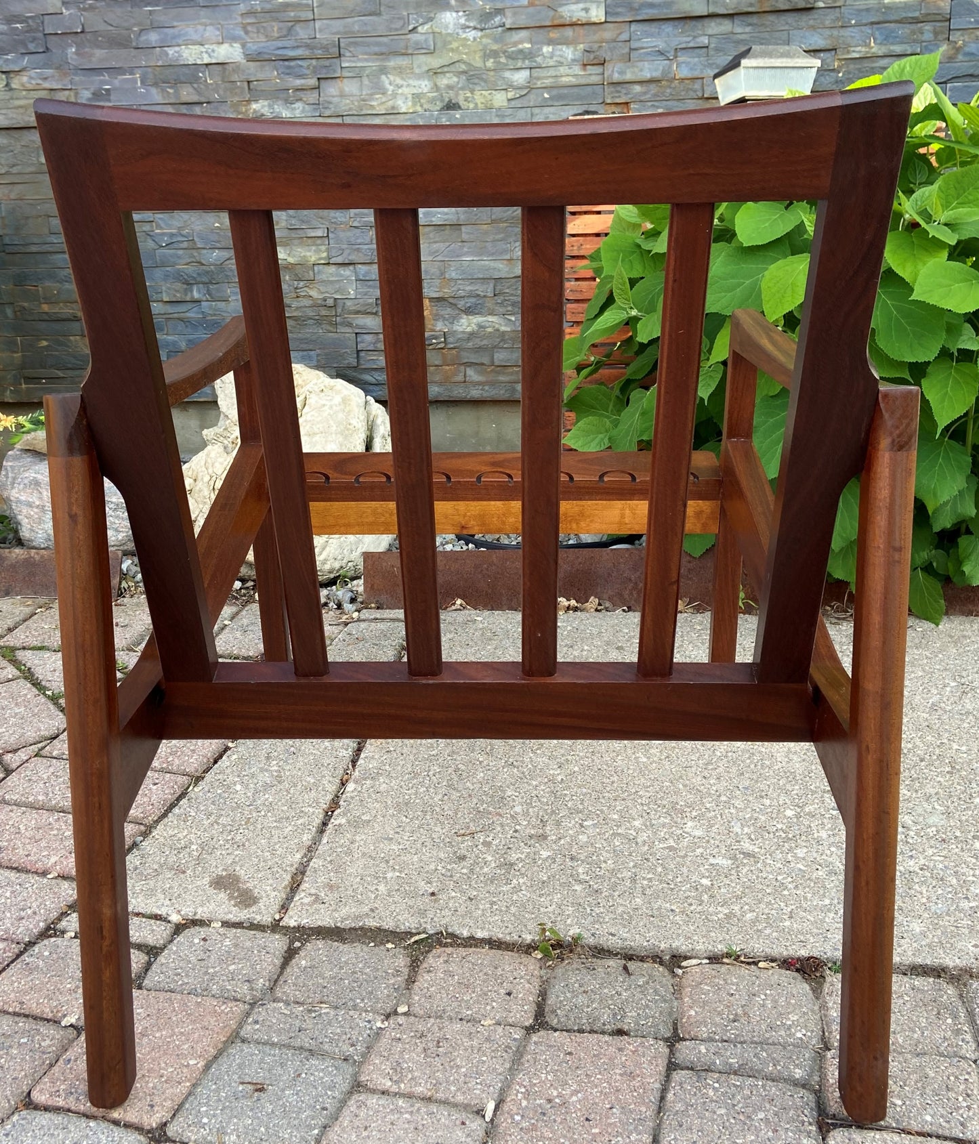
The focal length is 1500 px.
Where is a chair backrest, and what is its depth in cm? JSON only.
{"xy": [476, 173], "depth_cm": 108.0}
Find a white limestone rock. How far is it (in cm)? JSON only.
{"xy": [318, 433], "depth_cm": 293.7}
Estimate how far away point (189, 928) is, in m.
1.504
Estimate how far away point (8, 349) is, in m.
3.785
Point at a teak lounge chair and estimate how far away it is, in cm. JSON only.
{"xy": [421, 484], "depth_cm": 121.2}
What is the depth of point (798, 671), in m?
1.256
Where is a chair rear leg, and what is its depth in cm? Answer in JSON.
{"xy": [874, 752], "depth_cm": 116.6}
